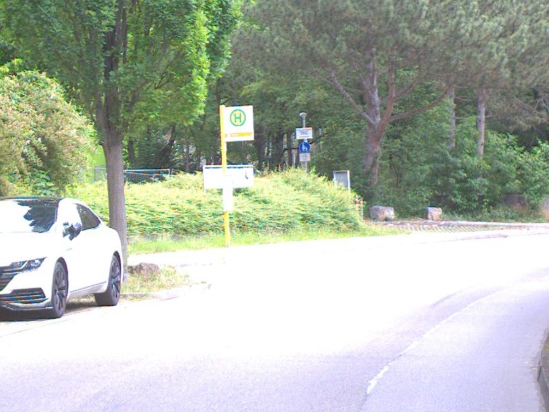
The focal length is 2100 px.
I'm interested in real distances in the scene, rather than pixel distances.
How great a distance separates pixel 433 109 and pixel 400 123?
1.29 metres

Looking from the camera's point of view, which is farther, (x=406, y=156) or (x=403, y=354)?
(x=406, y=156)

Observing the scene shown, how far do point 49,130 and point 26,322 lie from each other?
14380 mm

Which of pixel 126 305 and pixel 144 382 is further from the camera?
pixel 126 305

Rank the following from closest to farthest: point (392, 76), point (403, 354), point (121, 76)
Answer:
point (403, 354) < point (121, 76) < point (392, 76)

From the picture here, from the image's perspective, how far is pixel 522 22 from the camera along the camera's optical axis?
69.6 meters

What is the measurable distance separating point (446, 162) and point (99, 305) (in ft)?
171

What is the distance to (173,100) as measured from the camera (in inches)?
1208

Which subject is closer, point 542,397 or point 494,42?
point 542,397

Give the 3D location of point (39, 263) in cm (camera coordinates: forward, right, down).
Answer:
(2353, -264, 64)

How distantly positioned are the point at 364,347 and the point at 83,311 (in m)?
5.20

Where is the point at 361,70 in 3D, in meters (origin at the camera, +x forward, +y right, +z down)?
(71.58, 2.96, -4.60)

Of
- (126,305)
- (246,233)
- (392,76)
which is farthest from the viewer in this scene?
(392,76)

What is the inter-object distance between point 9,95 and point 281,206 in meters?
22.2

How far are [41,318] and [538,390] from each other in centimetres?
896

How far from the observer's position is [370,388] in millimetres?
16506

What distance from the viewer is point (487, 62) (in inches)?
2790

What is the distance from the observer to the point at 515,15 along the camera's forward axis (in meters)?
70.8

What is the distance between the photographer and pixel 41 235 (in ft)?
79.7

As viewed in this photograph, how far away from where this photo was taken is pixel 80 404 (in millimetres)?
14980

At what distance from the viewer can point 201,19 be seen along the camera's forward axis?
29.7m

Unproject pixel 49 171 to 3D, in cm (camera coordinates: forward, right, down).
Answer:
(3761, -404, -62)

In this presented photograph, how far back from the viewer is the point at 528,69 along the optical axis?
71740 millimetres
